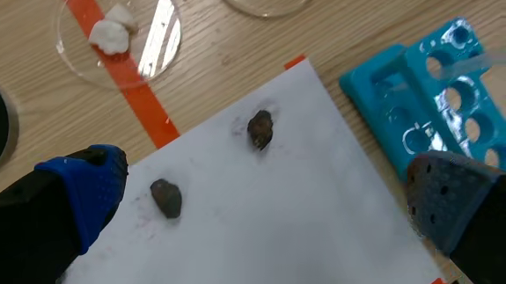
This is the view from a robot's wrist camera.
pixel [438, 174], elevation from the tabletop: 7 inches
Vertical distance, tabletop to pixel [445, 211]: 7 inches
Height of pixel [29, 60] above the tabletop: 0 inches
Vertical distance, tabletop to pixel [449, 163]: 7 inches
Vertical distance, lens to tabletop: 10 inches
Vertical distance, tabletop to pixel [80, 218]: 6 inches
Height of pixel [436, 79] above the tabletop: 3 inches
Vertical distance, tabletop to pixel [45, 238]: 7 inches
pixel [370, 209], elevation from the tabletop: 0 inches
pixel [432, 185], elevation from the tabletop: 7 inches
